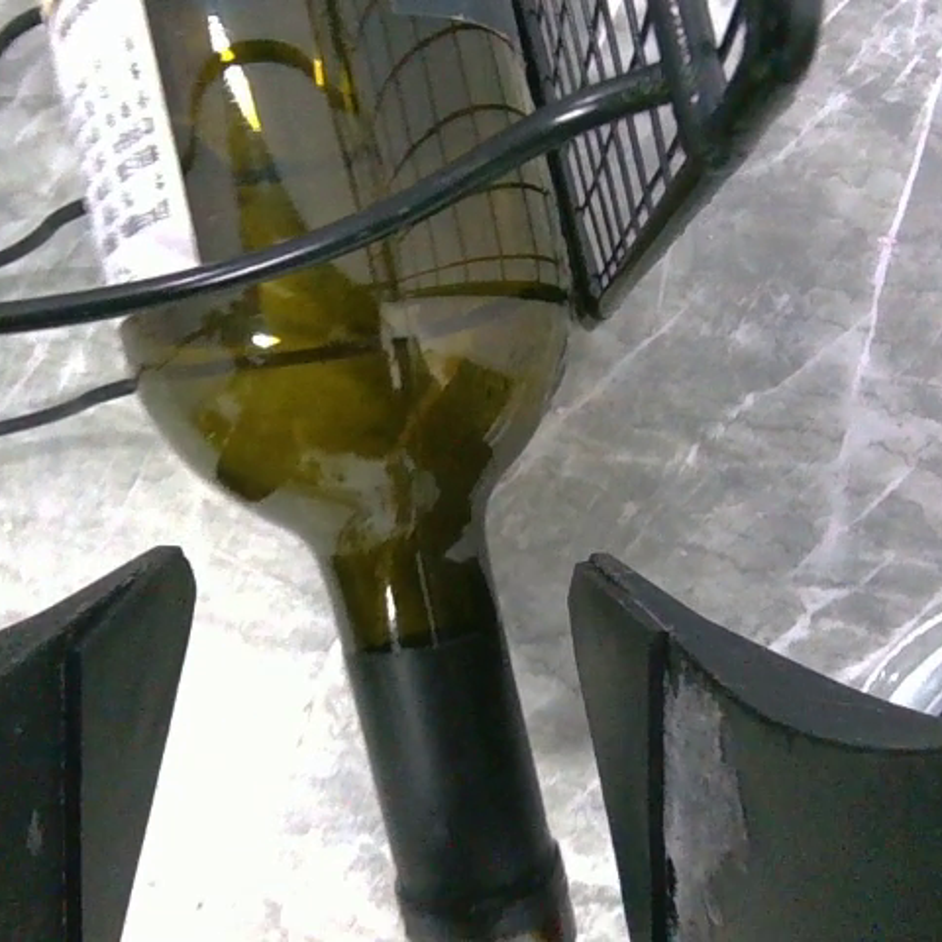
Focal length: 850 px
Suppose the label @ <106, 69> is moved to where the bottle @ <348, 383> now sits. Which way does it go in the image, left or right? right
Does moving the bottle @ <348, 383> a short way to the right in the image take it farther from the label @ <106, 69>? yes
